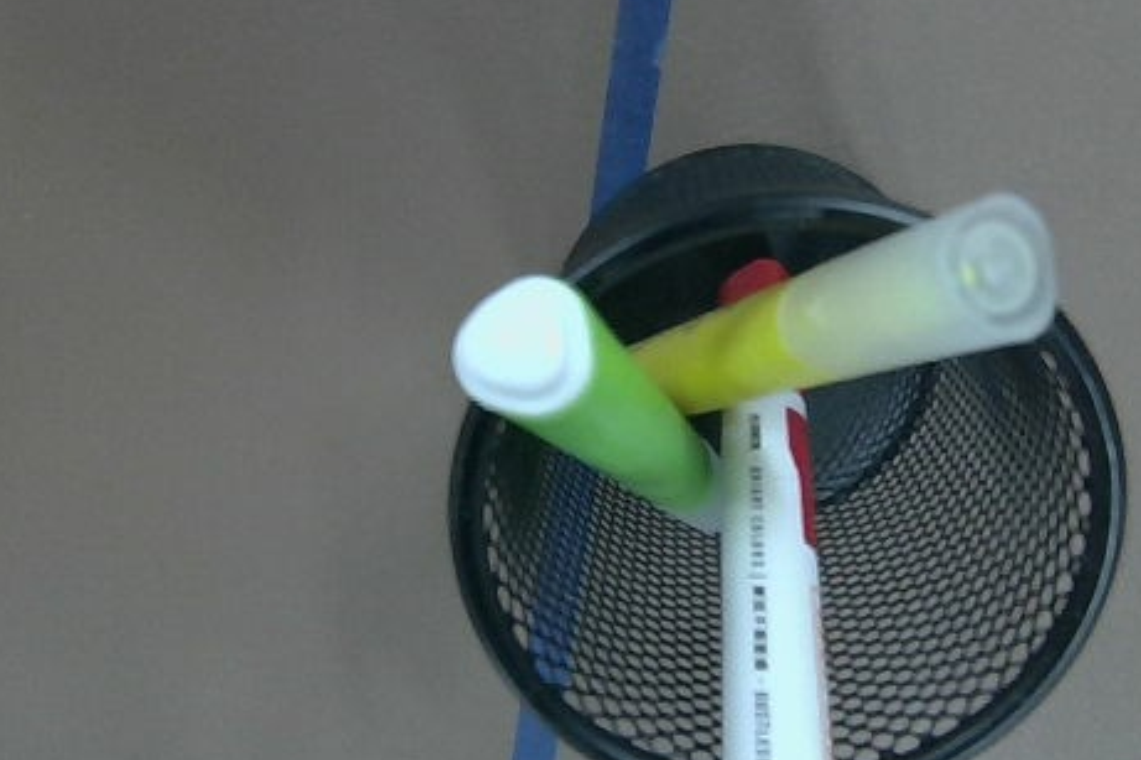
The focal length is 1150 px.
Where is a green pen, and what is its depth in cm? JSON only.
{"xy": [535, 357], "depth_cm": 11.0}
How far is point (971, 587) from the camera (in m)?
0.186
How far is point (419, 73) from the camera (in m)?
0.225
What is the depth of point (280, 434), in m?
0.248
